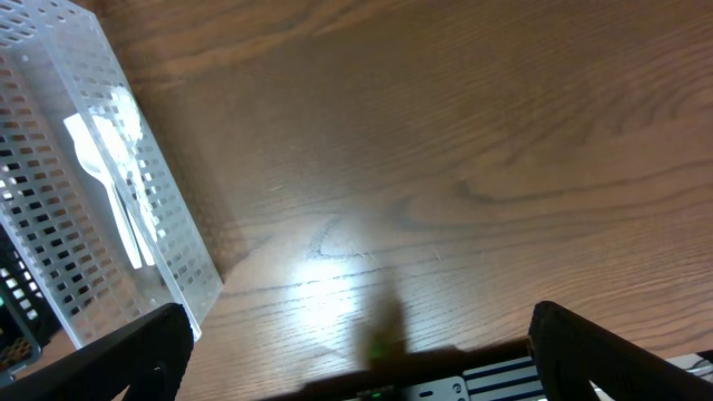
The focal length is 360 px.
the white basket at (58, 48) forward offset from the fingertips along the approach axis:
0.233 metres.
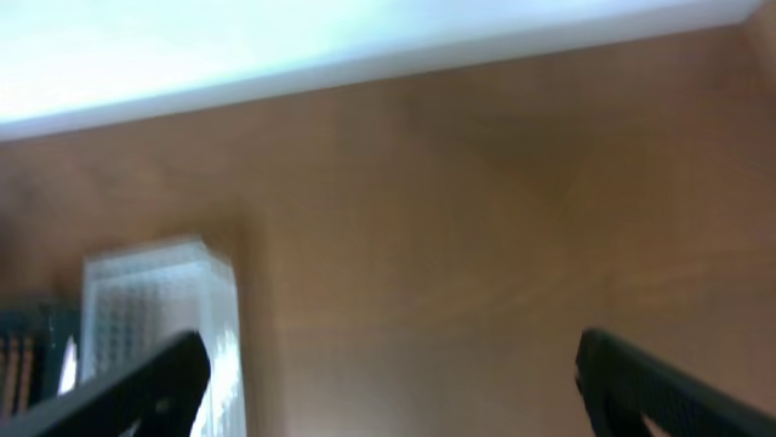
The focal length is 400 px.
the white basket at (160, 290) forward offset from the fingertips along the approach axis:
0.290 metres.
